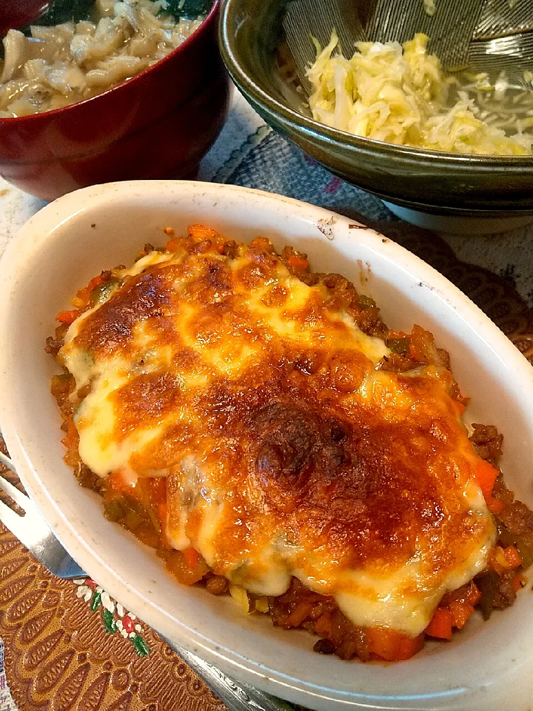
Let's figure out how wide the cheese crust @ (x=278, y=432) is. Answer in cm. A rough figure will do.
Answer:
about 9 cm
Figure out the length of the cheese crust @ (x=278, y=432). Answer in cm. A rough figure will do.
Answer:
about 14 cm
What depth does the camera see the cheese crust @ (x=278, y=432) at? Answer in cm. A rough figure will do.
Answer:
about 25 cm
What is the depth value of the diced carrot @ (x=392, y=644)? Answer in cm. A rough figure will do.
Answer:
about 24 cm
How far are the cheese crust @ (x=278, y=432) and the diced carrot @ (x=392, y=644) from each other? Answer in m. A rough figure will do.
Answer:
about 0.07 m
